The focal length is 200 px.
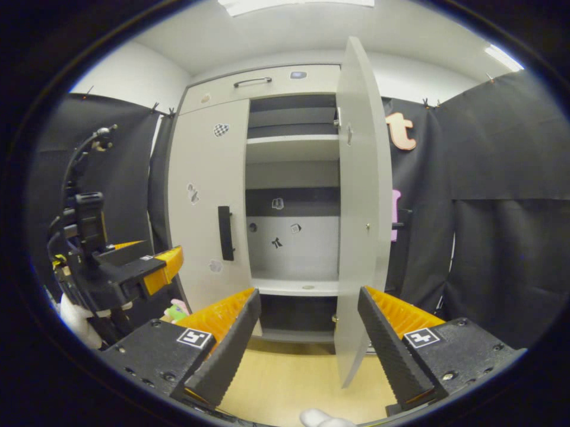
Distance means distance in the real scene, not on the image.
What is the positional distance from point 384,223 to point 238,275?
410 mm

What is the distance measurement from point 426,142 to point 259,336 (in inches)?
54.36

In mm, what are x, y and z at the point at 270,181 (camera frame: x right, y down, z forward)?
(-61, -147, 770)

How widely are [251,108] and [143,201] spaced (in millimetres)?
839

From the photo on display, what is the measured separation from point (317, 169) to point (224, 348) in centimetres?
71.6

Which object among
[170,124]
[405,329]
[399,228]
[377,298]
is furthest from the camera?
[170,124]

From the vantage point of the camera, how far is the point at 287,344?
2.179 feet

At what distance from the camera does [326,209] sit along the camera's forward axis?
74.3 cm

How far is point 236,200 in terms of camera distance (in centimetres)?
45.2

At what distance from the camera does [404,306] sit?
0.09 metres

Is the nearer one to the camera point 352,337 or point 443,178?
point 352,337

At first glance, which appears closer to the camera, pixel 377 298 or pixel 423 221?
pixel 377 298

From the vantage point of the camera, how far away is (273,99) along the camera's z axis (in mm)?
455

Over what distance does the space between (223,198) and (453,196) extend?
45.42 inches

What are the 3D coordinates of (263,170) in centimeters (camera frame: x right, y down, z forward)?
(-9.1, -20.0, 76.4)

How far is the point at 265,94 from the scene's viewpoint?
0.42m

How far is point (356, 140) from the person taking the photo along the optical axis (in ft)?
0.83

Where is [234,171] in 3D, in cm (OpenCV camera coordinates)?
(-12.4, -11.5, 44.7)

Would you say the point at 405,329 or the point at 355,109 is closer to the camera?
the point at 405,329

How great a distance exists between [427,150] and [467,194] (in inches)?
14.73

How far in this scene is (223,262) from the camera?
472mm

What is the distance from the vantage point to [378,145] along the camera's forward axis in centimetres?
16.4

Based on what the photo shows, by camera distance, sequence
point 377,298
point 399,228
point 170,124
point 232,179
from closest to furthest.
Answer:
point 377,298 → point 399,228 → point 232,179 → point 170,124
